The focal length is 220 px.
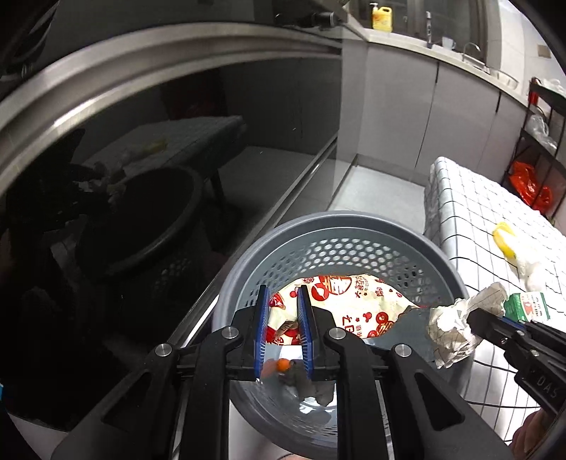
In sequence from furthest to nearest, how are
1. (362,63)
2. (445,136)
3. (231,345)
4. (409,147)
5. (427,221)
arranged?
(409,147)
(445,136)
(362,63)
(427,221)
(231,345)

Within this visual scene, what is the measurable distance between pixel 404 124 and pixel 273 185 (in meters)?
0.951

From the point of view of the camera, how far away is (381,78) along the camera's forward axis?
76.7 cm

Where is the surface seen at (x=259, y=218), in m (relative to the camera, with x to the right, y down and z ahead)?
(-0.038, -0.028, 0.352)

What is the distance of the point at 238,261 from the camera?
215 mm

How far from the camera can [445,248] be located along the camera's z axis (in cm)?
26.1

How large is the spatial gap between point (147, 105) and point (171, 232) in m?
0.122

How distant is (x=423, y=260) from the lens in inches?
8.69

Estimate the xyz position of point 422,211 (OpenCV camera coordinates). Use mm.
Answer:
(701, -125, 923)

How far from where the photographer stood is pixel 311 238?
0.267 m

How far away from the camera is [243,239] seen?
12.88 inches

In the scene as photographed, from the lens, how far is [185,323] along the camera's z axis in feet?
0.782

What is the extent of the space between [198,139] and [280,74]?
17.2 centimetres

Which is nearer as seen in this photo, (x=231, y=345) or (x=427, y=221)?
(x=231, y=345)

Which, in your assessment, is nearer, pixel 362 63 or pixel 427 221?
pixel 427 221

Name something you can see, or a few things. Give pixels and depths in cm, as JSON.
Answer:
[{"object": "grey perforated bin", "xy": [354, 226], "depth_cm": 26.0}, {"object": "red-and-white snack wrapper", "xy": [348, 304], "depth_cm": 12.2}]

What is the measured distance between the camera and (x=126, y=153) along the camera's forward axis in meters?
0.124

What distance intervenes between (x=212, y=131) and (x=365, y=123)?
106.1cm
